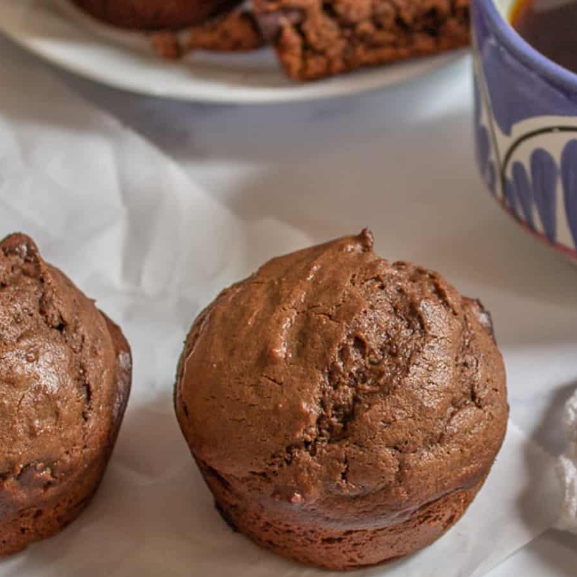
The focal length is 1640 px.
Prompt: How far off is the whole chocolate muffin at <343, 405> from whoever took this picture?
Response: around 35.5 centimetres

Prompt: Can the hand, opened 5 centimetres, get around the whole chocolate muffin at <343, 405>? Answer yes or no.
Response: no

